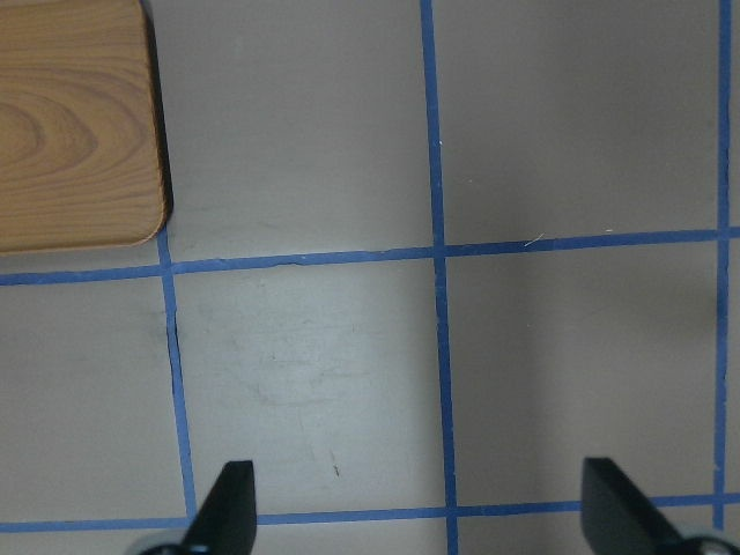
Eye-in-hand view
Q: Checking: how far is the tray seen at (69, 128) from my camera right now (mm)? Roughly is fine.
A: Approximately 461 mm.
Q: I'm wondering how far the tray seen at (69, 128) is from the spot at pixel (4, 294). Use mm. Roughly is fine.
A: Approximately 163 mm.
Q: Now find how far the spot at pixel (120, 324) is from the spot at pixel (215, 50). Use mm. Roughly is fine.
A: Approximately 255 mm.
